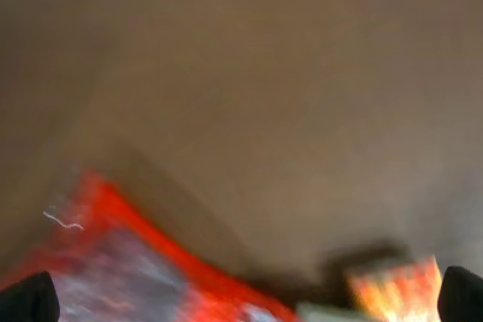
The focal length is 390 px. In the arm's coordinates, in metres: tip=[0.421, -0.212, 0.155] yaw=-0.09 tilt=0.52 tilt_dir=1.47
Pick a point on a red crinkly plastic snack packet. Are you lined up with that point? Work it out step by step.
Red crinkly plastic snack packet: at (157, 312)
Where the gripper would land: (247, 221)
Error right in the image ≈ -0.057 m
Error up in the image ≈ -0.059 m
Image right, in the arm's axes = (cos(yaw), sin(yaw)) = (cos(-0.09), sin(-0.09)) = (0.996, -0.090)
Image up, in the arm's axes = (-sin(yaw), cos(yaw)) = (0.090, 0.996)
Move = error right × image right + error up × image up = -0.057 × (0.996, -0.090) + (-0.059) × (0.090, 0.996) = (-0.062, -0.054) m
Goal = tip + move = (0.421, -0.212) + (-0.062, -0.054) = (0.359, -0.266) m
Length of the move = √((-0.062)² + (-0.054)²) = 0.082 m
Lined up (within 0.02 m)? 0.082 ≥ 0.02, so no
